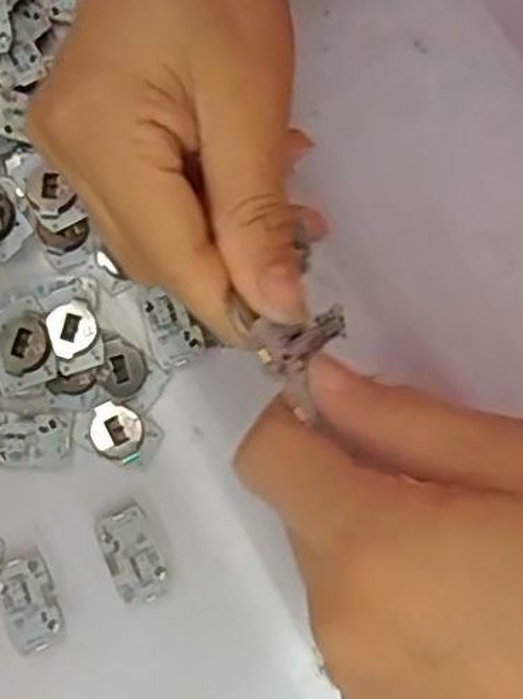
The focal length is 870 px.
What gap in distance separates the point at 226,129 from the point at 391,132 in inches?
4.50

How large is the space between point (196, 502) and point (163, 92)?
14.1 cm

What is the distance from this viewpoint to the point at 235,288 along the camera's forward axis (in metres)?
0.237

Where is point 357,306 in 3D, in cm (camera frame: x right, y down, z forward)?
(3.3, -1.5, 31.2)

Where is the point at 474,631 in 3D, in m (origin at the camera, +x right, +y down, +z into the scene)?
(0.044, 0.059, 0.188)

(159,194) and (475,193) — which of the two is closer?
(159,194)

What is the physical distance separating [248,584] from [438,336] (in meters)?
0.108

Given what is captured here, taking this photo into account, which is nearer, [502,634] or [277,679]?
[502,634]

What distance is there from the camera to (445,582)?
19.0 cm

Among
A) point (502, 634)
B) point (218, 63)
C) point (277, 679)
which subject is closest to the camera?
point (502, 634)

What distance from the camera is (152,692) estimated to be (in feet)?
0.942

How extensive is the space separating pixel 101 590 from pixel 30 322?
9.2 centimetres

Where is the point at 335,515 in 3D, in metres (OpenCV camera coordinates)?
(0.016, 0.038, 0.202)

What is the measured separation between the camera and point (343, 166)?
1.050ft

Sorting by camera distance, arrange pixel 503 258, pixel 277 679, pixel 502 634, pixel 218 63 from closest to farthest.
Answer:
pixel 502 634 < pixel 218 63 < pixel 277 679 < pixel 503 258

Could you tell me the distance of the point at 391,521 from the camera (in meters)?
0.198

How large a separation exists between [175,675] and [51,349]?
0.379 feet

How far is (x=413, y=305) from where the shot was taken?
1.031 feet

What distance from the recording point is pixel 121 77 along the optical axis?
8.47 inches

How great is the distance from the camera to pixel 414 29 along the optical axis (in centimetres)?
32.9

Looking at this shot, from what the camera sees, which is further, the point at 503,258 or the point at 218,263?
the point at 503,258

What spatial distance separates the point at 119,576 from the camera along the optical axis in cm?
28.5

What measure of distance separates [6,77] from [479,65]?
174 millimetres
